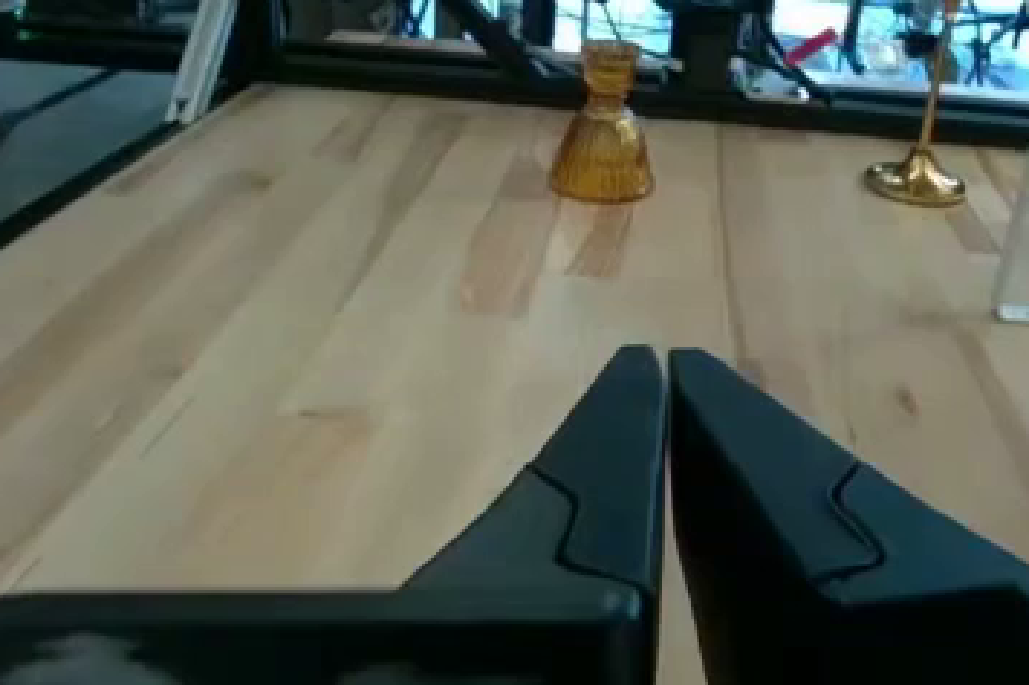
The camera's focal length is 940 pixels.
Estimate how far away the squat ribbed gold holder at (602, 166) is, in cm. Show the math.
Real span ≈ 9.8 cm
Edges: (602, 41), (602, 200)
Span in pixels = 200 - 41 = 159 px
Depth = focal length · real span / span in pixels = 940 · 9.8 / 159 = 57.9 cm
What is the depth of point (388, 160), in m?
0.627
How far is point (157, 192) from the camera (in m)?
0.559
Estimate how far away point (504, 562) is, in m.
0.062
